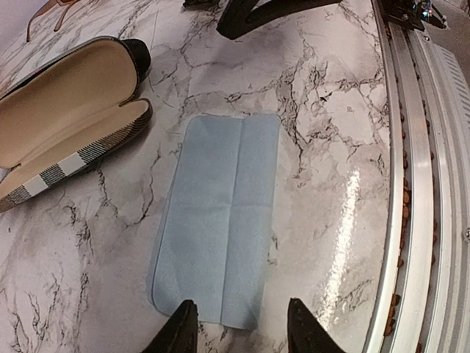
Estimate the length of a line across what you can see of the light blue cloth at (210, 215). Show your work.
Actual size ≈ 6.6 cm
Opposite edges: (165, 209), (270, 223)
Apparent size = √((270 − 165)² + (223 − 209)²) = 106 px
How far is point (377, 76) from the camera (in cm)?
19.9
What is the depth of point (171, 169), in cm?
16.4
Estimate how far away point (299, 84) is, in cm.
19.4
